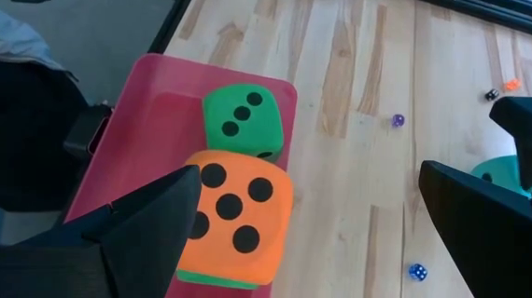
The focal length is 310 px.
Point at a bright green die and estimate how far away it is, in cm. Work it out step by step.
Position in the image: (241, 112)
Opposite edges: (205, 122), (281, 122)
Span in the image = 281 - 205 = 76 px
Physical span ≈ 7.7 cm
Distance from the camera = focal length * physical span / span in the image = 310 * 7.7 / 76 = 31.4 cm
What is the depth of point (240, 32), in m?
0.462
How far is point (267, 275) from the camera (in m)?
0.190
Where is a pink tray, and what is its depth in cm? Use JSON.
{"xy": [154, 135], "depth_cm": 37.0}
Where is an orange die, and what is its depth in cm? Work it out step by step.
Position in the image: (232, 251)
Opposite edges: (222, 278), (244, 155)
Span in the image = sqrt((244 - 222)^2 + (278 - 155)^2) = 125 px
Physical span ≈ 7.8 cm
Distance from the camera = focal length * physical span / span in the image = 310 * 7.8 / 125 = 19.3 cm
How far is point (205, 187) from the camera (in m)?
0.197
